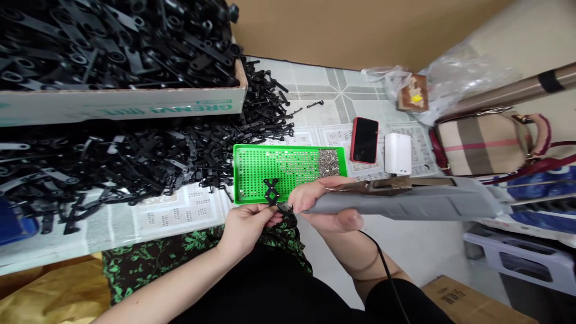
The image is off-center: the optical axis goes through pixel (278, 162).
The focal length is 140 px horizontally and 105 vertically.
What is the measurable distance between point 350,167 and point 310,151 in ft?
0.42

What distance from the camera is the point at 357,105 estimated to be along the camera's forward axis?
403mm

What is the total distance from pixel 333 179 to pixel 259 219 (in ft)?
0.48

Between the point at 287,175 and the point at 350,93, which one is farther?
the point at 350,93

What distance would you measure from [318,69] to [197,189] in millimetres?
499

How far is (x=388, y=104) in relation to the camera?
0.43 meters

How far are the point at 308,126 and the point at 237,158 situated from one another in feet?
0.67

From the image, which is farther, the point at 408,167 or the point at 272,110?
the point at 408,167

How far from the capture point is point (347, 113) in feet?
1.27

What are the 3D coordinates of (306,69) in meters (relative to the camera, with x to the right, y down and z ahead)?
(0.075, -0.329, 0.372)

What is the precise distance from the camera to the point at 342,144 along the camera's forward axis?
370 mm

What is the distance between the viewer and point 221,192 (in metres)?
0.28

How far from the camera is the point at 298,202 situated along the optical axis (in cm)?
17.7

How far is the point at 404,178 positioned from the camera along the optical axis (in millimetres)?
110

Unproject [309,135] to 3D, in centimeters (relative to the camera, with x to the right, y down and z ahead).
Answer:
(7.9, -9.3, 34.9)

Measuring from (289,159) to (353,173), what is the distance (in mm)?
185

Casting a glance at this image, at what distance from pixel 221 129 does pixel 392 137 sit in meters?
0.44

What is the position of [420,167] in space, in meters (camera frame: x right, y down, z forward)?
(0.445, 0.019, 0.435)

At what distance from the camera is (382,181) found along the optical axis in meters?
0.12

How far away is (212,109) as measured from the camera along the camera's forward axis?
16.6 cm
